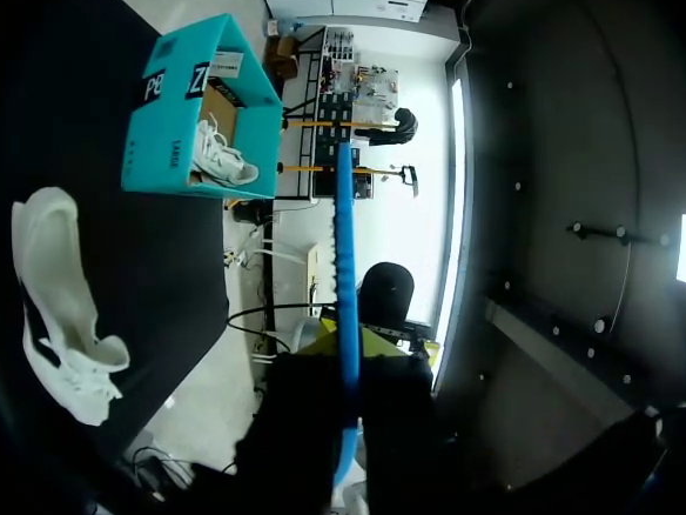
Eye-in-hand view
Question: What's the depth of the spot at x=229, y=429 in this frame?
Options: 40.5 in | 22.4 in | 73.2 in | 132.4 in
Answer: 73.2 in

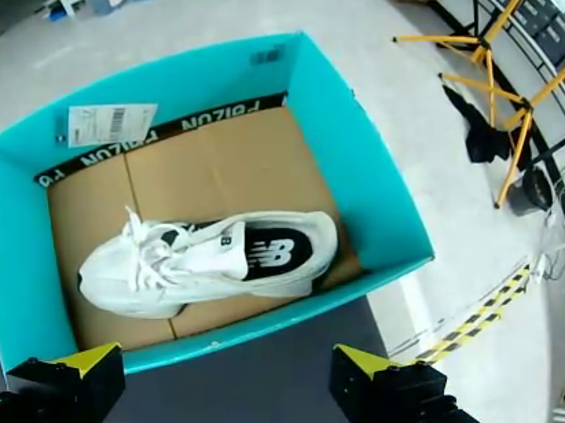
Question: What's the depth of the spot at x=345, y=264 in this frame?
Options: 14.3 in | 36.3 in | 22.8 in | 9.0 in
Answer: 14.3 in

